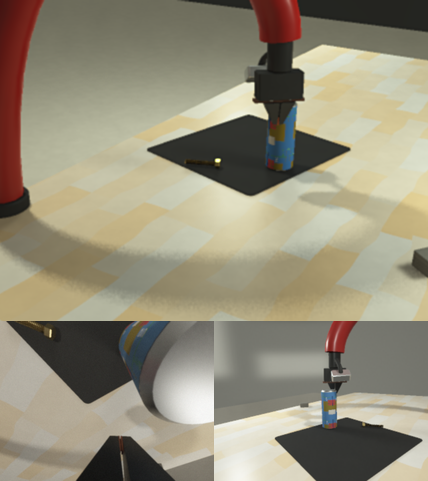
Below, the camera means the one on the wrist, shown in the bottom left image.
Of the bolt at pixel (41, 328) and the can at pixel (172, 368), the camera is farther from the bolt.
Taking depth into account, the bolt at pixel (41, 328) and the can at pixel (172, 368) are 6.5 inches apart.
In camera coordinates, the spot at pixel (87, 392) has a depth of 7.7 inches.
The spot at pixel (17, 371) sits 7.0 inches from the camera.
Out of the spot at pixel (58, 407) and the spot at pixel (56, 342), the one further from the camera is the spot at pixel (58, 407).
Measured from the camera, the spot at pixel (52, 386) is 7.5 inches away.
